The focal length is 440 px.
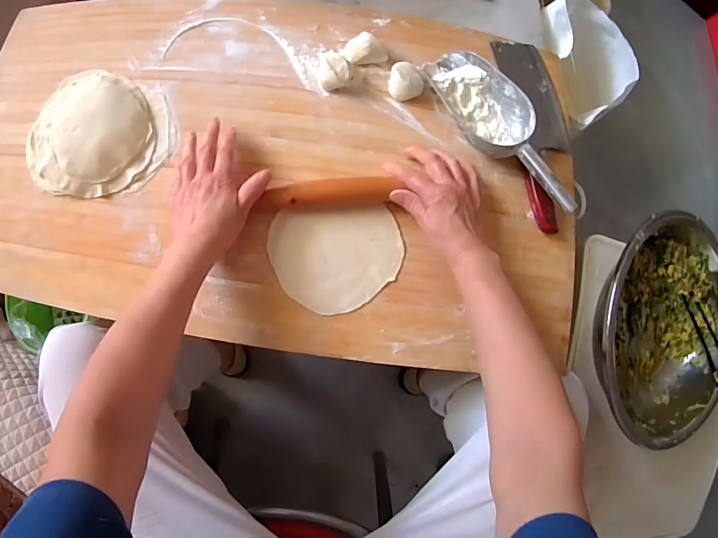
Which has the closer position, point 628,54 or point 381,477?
point 628,54

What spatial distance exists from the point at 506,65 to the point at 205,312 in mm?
548

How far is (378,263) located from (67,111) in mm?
460

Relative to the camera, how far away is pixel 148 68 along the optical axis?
1.719ft

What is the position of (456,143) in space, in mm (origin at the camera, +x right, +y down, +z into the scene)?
(134, -166, 567)

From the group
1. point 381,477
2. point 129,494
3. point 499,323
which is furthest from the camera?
point 381,477

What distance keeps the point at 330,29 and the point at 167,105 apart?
10.16 inches

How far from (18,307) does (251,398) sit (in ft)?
1.775

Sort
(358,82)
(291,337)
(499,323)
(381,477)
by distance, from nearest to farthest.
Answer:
(499,323) < (291,337) < (358,82) < (381,477)

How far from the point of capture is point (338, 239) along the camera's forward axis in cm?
51.8

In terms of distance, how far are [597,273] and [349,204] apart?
0.397 metres

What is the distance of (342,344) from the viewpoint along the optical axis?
513 mm

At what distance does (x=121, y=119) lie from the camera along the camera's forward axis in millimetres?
483

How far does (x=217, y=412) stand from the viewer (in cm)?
89.9

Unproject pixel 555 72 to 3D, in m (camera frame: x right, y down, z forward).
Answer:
(0.328, -0.305, 0.607)

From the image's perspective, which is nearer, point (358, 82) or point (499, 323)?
point (499, 323)

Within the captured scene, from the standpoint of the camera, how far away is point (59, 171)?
0.469 m

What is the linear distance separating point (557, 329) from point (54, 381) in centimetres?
63.6

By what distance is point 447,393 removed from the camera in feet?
2.384

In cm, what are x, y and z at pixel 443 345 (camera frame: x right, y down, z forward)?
(10.4, 9.2, 52.6)

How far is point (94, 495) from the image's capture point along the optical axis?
231 mm

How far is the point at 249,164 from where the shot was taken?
20.32 inches
